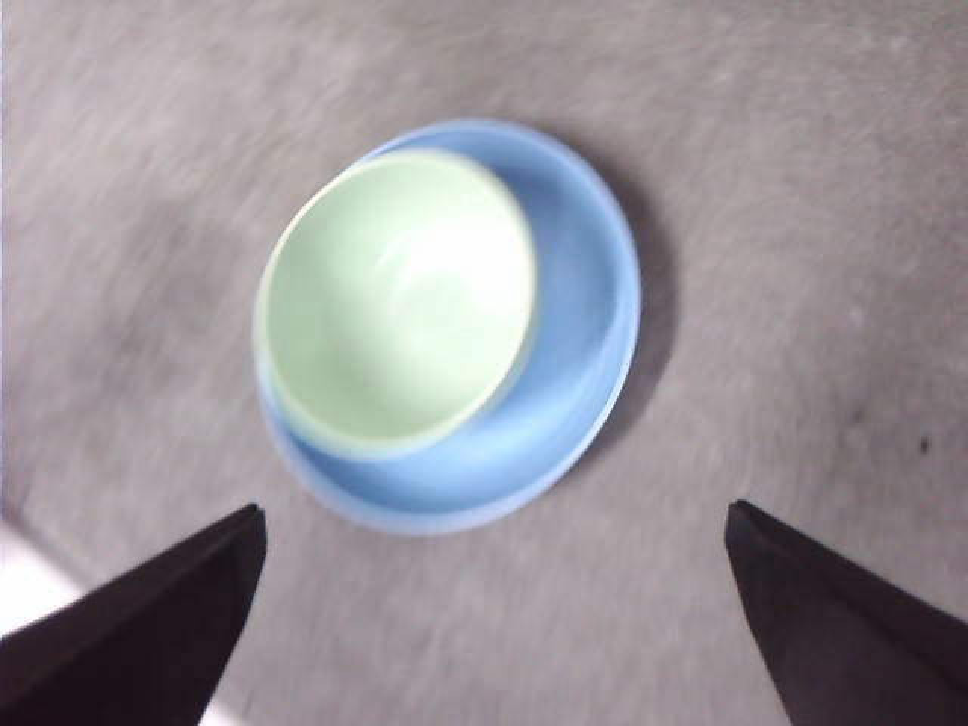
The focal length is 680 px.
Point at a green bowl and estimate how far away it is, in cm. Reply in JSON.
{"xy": [398, 288], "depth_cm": 34.4}
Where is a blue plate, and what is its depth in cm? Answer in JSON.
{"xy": [462, 483], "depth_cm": 31.2}
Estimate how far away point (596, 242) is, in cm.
30.3
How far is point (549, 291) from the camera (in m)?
0.32
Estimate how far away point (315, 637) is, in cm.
33.5
